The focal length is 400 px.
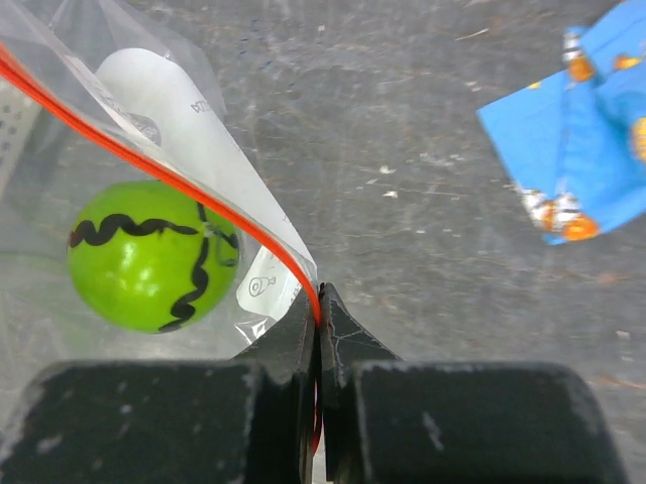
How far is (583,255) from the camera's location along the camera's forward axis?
0.388 m

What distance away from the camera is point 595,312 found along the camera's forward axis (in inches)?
15.11

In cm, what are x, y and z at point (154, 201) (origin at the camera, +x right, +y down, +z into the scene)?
(-7.6, -1.9, 17.8)

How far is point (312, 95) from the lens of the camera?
0.389m

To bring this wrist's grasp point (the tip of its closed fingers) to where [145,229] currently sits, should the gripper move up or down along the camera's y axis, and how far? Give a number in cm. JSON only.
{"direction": "up", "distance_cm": 2.3}

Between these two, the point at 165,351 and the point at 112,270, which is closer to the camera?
the point at 112,270

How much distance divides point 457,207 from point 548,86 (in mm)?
161

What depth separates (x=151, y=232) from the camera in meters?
0.171

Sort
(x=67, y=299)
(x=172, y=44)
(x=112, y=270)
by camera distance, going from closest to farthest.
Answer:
(x=112, y=270) → (x=67, y=299) → (x=172, y=44)

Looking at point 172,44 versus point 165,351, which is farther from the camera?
point 172,44

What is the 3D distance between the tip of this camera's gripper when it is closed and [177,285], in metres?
0.069

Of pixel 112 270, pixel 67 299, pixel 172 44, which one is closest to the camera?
pixel 112 270

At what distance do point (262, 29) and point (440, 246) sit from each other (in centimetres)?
27.9

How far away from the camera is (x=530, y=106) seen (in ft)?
1.303

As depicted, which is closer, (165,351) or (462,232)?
(165,351)

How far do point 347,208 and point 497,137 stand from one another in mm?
168

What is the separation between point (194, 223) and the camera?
0.180 meters

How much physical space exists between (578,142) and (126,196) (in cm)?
41.6

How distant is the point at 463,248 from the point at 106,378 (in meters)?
0.382

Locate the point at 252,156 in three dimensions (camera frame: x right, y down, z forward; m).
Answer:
(-0.067, -0.083, 0.380)

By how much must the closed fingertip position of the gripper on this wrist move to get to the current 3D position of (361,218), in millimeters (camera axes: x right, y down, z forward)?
(39, -41, 231)

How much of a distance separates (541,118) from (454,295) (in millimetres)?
202

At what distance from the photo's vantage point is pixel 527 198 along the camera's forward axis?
1.276 ft

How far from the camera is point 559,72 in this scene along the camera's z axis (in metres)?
0.402

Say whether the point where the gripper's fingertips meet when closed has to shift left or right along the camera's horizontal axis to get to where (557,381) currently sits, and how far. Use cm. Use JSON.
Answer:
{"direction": "right", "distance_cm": 2.2}

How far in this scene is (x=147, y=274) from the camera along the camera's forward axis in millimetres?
169

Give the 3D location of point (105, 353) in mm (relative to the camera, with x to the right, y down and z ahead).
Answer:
(-199, 101, 358)
